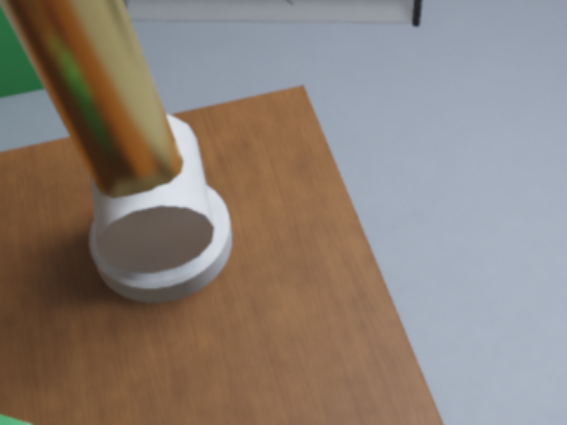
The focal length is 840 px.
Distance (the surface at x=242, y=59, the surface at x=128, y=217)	1346 mm
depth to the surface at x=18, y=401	797 mm
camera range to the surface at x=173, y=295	834 mm
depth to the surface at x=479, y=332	1573 mm
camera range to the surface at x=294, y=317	826 mm
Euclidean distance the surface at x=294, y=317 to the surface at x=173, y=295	117 mm
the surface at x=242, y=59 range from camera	2035 mm
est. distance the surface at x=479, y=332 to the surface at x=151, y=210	987 mm
